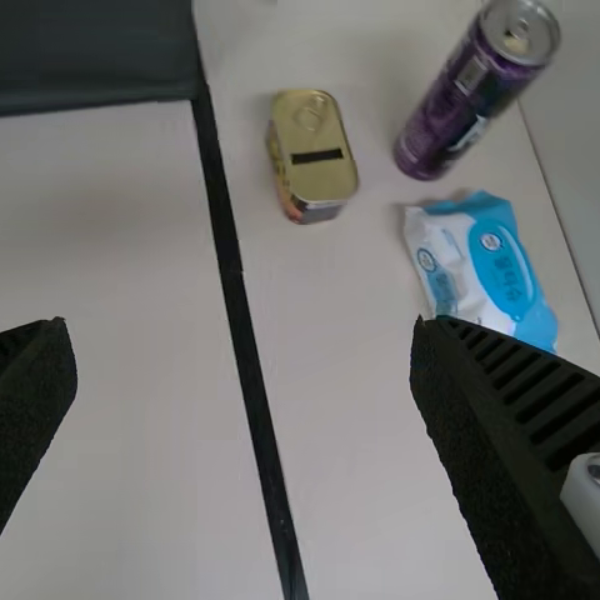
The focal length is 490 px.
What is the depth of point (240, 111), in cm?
44.5
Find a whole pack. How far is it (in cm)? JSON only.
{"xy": [489, 270], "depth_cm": 37.2}
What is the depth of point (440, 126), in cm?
37.7
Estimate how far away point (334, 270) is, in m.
0.42
